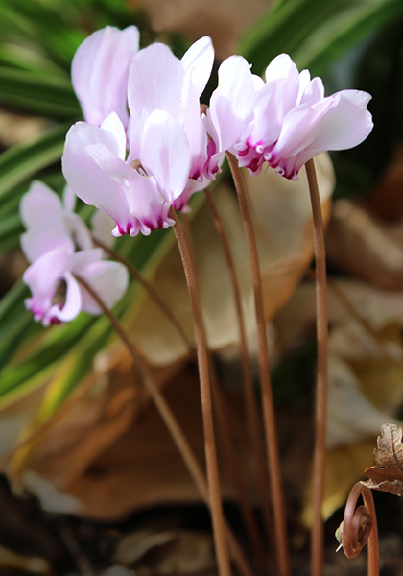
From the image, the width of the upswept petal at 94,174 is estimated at 1.1 cm.
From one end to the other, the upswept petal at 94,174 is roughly 2.2 cm.
